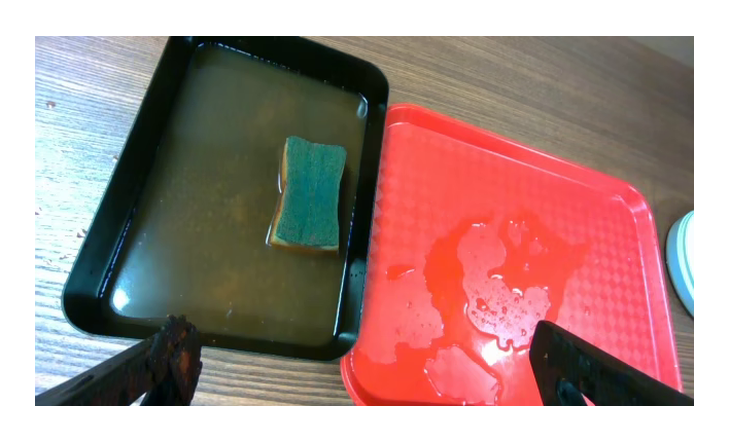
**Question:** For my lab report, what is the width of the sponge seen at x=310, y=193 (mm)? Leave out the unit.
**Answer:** 49

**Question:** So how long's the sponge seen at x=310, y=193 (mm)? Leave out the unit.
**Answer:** 90

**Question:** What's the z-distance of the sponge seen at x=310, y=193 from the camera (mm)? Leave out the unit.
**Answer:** 275

